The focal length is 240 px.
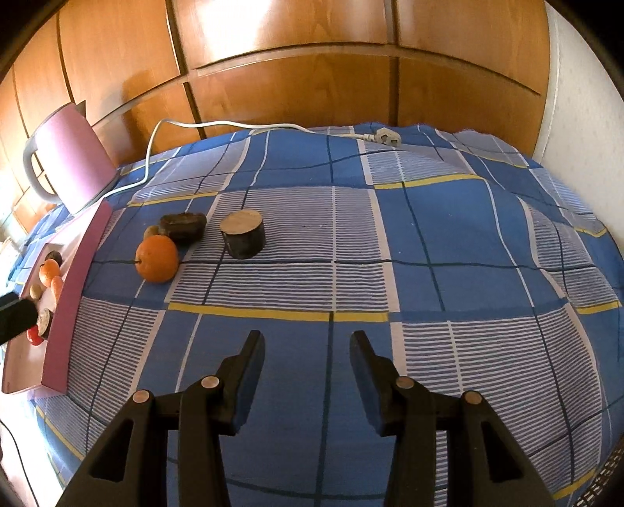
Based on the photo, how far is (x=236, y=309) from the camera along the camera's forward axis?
0.521ft

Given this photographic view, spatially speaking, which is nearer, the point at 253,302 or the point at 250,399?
the point at 250,399

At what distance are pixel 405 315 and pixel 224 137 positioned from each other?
0.410 m

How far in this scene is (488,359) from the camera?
113 millimetres

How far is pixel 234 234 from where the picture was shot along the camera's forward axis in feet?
0.565

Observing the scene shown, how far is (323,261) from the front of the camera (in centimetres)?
17.9

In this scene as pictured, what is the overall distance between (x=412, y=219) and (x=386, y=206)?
0.093 feet

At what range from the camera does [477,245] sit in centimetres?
17.4

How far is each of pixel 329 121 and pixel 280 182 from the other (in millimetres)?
227

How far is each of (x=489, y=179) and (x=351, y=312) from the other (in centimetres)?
28.8

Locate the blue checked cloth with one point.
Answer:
[429,242]

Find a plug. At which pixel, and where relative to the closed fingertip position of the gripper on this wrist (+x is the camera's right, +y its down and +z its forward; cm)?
(384, 137), offset (10.6, -22.3, 15.1)

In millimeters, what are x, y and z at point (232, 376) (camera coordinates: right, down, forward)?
(-27, 38, 78)

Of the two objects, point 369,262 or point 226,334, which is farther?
point 369,262

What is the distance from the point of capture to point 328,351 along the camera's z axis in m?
0.134

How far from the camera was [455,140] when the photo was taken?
31.7 cm

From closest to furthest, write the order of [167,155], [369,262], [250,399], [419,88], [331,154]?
1. [250,399]
2. [369,262]
3. [331,154]
4. [419,88]
5. [167,155]

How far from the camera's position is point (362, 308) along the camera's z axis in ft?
0.491

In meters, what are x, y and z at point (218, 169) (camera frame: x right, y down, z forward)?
(-0.124, -0.146, 0.302)
